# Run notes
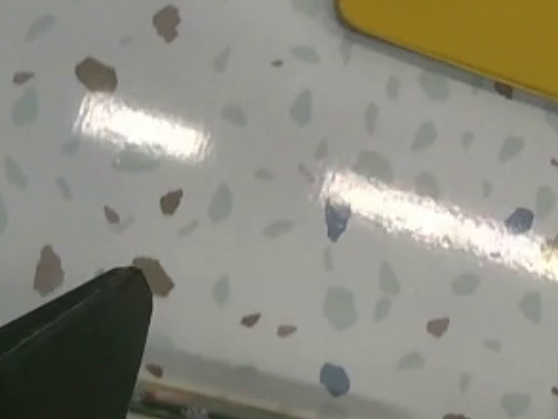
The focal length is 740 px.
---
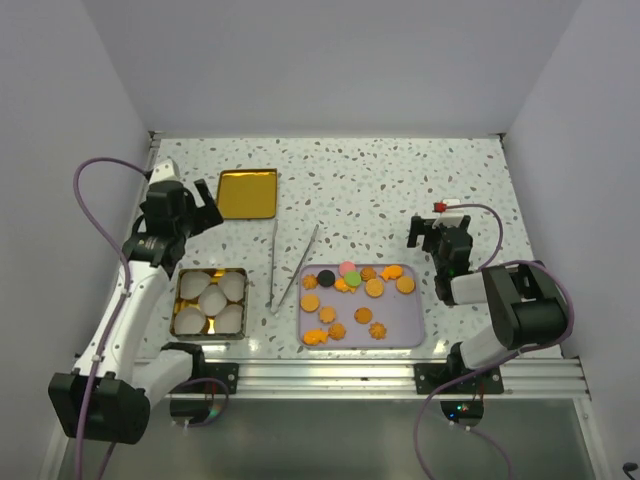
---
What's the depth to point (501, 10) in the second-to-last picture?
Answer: 0.350 m
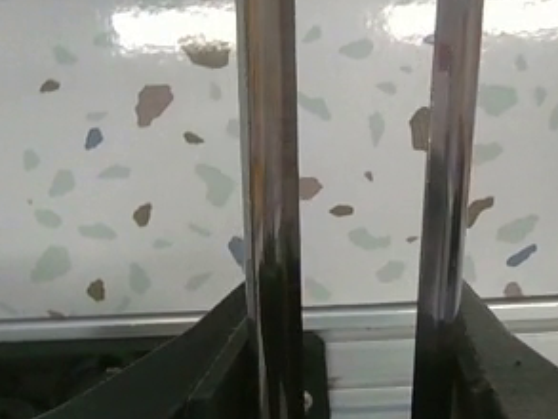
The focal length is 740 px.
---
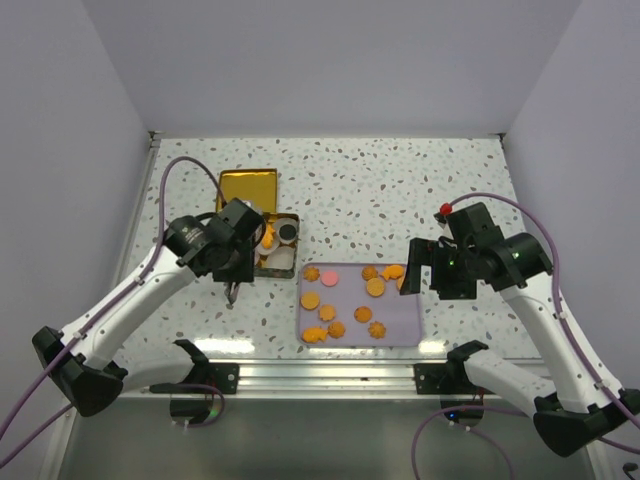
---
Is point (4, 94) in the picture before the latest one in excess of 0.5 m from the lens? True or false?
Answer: False
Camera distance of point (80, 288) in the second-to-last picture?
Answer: 0.373 m
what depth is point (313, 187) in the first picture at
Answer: 0.342 m
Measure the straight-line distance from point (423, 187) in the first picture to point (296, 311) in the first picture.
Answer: 0.082 m
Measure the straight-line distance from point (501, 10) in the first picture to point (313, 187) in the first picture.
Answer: 0.128 m
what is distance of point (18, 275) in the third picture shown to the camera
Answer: 0.373 m
